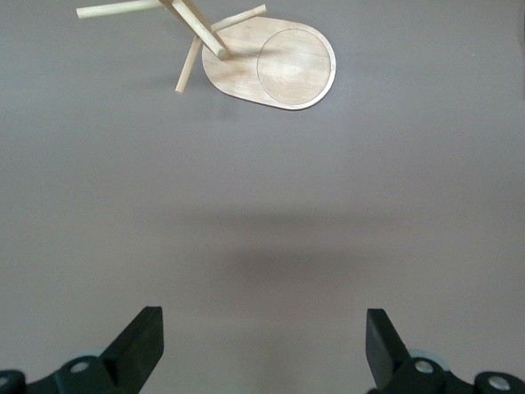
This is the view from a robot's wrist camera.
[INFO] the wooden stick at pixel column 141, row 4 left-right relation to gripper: left
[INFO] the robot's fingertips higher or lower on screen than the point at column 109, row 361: higher
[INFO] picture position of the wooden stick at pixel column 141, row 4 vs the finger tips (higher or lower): higher
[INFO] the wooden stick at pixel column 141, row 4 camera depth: 33.3 cm
